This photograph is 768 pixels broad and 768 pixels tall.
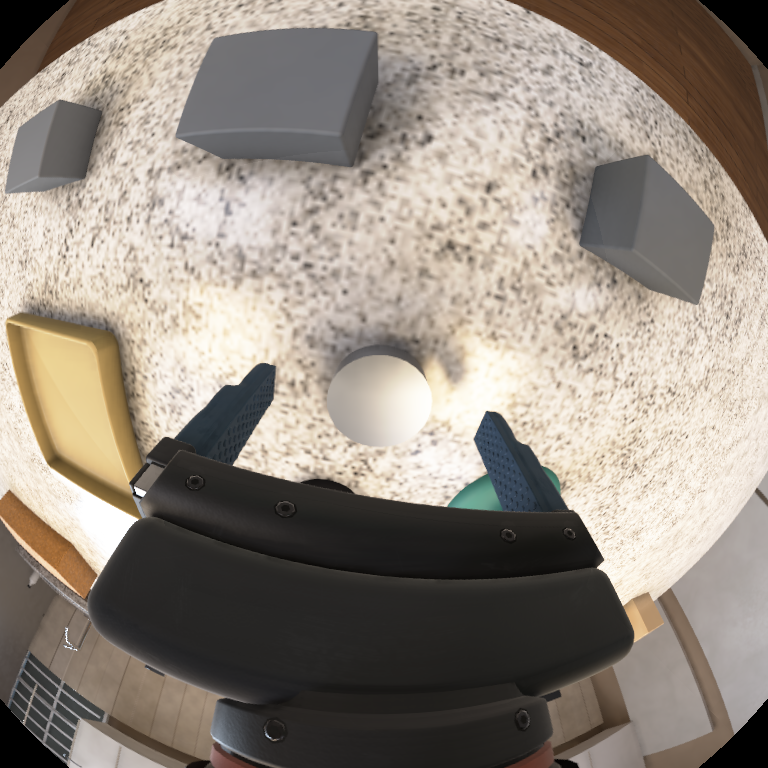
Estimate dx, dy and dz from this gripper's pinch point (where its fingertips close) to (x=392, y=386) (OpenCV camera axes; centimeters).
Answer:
(0.6, -1.0, 1.2)

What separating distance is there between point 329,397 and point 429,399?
0.186ft

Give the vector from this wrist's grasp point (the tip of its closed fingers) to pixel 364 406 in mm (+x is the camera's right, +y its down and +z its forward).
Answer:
(-10, 2, 17)

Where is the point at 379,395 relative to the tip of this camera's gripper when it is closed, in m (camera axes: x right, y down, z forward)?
(-0.001, -0.005, 0.015)

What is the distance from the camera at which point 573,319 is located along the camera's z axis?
166mm

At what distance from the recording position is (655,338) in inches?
6.67

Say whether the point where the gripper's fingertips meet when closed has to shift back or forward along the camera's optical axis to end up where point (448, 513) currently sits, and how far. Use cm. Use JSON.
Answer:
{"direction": "back", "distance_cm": 8.8}

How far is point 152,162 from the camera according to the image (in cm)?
11.4

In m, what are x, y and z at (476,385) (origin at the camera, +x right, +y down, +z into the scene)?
(0.059, 0.001, 0.185)

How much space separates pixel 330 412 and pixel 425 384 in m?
0.057

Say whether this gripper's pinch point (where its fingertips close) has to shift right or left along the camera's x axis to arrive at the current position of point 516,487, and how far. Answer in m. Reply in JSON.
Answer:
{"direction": "right", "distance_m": 0.055}

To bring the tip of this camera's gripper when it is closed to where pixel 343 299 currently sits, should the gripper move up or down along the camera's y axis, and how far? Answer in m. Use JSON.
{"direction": "up", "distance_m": 0.058}

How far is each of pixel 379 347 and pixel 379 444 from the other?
0.059 m

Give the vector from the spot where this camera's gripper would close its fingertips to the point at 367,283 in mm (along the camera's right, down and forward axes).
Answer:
(-7, -66, 5)

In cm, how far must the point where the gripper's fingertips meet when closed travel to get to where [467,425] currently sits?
7.6

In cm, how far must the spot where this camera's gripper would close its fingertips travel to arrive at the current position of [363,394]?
1.8

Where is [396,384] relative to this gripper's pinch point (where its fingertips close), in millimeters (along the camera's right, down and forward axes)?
(8, -11, 12)

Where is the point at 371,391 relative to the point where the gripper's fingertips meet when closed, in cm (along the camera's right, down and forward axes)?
(-0.5, -0.7, 1.3)

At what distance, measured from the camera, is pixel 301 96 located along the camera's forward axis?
2.96 inches

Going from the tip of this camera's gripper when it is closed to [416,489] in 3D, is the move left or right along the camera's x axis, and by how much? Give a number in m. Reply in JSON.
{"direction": "right", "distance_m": 0.027}
